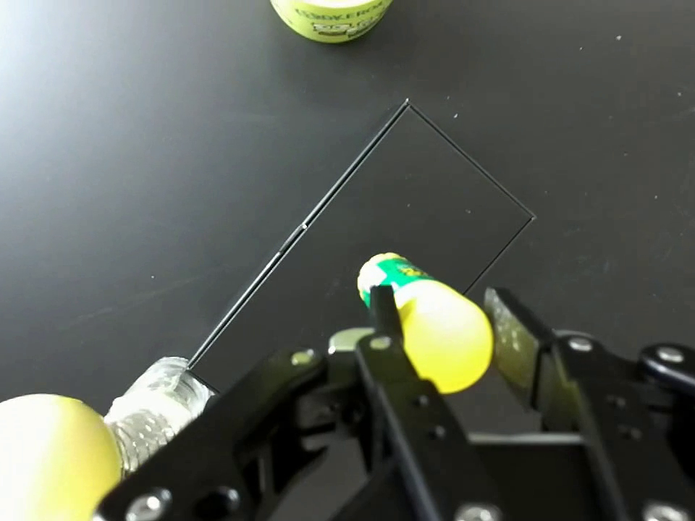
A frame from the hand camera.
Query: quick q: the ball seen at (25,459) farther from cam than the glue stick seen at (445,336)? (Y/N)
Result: Y
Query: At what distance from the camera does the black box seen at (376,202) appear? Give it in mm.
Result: 292 mm
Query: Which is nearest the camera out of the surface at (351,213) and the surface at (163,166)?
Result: The surface at (351,213)
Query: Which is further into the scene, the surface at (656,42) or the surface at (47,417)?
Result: The surface at (656,42)
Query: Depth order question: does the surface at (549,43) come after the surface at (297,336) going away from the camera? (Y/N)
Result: Y
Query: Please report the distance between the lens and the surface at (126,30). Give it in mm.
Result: 340 mm
